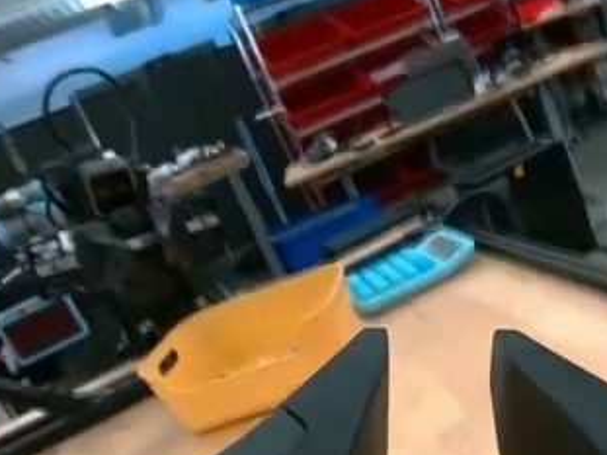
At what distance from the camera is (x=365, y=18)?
3672 millimetres

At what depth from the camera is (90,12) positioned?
15.798 ft

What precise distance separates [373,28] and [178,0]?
1796mm

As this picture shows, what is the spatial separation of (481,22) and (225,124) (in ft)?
5.817

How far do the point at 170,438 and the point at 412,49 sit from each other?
3.413m

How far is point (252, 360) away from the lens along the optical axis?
708 millimetres

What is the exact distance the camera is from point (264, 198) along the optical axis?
3768 mm

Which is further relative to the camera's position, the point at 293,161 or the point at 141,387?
the point at 293,161

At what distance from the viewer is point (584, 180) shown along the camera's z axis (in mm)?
3684

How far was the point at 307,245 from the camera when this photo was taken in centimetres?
292.1

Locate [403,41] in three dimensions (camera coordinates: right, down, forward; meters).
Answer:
(0.596, -1.097, 3.696)

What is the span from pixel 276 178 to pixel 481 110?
4.268 feet

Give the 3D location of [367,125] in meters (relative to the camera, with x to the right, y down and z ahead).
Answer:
(0.376, -0.579, 3.590)

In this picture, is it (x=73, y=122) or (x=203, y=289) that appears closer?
(x=203, y=289)

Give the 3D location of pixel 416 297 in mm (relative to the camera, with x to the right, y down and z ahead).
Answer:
(130, 80, 708)

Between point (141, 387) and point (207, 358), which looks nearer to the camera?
point (207, 358)

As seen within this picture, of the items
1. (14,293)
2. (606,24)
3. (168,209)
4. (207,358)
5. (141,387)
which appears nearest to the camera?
(168,209)

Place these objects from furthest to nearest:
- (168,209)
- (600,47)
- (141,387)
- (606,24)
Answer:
(606,24) > (600,47) > (141,387) > (168,209)

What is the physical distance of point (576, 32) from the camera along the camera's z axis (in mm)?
4022

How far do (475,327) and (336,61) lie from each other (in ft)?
10.596

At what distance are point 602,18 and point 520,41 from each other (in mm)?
537

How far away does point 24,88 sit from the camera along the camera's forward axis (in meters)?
4.837

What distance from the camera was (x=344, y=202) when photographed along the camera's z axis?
10.512 feet
